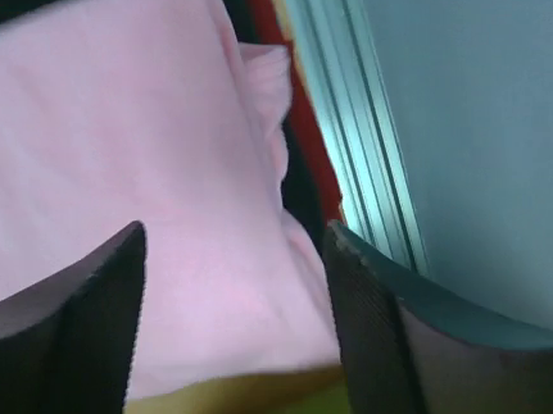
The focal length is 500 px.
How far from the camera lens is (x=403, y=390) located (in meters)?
0.084

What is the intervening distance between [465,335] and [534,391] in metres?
0.019

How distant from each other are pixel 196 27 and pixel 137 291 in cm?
16.9

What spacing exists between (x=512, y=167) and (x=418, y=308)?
203 mm

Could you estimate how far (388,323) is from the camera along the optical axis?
0.091 m

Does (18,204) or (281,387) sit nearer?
(18,204)

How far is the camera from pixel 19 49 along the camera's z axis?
0.805 ft

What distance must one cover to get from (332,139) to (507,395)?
0.969 ft

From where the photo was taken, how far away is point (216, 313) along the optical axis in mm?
286

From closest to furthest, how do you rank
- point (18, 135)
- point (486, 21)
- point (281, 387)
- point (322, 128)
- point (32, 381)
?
point (32, 381) → point (486, 21) → point (18, 135) → point (322, 128) → point (281, 387)

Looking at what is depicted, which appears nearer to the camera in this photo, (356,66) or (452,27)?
(452,27)

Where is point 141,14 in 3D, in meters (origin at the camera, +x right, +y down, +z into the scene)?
(-0.071, -0.101, 0.249)

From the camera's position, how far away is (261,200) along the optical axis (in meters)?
0.285

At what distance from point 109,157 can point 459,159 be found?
8.00 inches

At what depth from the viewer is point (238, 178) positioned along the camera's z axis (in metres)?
0.281

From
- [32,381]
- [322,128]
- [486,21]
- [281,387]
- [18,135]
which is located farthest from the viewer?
[281,387]

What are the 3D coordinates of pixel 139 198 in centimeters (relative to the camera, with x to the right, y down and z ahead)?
(-7.7, -0.5, 27.6)

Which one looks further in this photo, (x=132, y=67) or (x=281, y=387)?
(x=281, y=387)

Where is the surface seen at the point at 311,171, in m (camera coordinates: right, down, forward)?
(0.021, -0.023, 0.313)

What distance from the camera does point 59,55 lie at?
25.0cm

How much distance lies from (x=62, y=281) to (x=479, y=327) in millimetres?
74

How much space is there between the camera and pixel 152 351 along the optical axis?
0.283 meters

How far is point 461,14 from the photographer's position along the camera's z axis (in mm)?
248
